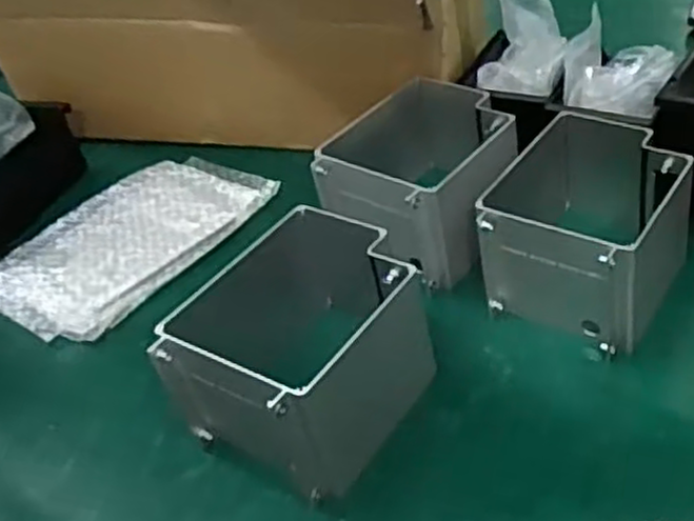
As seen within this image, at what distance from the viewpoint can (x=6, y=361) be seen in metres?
0.702

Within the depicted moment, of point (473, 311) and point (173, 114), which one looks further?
point (173, 114)

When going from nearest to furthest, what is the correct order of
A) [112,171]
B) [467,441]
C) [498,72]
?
1. [467,441]
2. [498,72]
3. [112,171]

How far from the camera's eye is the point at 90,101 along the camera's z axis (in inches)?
36.62

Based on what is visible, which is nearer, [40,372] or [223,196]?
[40,372]

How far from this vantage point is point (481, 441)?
0.540 meters

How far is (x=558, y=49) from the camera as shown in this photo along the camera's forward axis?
73.2 cm

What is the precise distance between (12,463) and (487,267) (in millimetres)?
371

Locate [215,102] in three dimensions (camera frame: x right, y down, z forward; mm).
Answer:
(-137, -176, 906)

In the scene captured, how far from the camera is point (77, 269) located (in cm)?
77.4

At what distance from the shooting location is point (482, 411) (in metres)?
0.557

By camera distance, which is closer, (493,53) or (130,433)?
(130,433)

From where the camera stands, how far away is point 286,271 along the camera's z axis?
0.623 meters

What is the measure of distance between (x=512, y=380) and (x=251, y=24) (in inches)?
17.64

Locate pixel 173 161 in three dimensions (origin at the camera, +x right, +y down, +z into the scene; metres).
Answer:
(-0.178, -0.108, 0.896)

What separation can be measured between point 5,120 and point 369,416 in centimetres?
55.5

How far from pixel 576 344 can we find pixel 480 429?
10.5 cm

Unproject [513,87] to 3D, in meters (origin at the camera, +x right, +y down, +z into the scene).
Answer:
(0.162, -0.168, 0.736)

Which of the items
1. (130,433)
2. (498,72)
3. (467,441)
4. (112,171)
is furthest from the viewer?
(112,171)

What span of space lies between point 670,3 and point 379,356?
2.487 ft

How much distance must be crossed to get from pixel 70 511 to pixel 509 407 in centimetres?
31.1

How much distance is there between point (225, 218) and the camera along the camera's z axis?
30.85 inches

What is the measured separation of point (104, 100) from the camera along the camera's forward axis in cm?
93.3
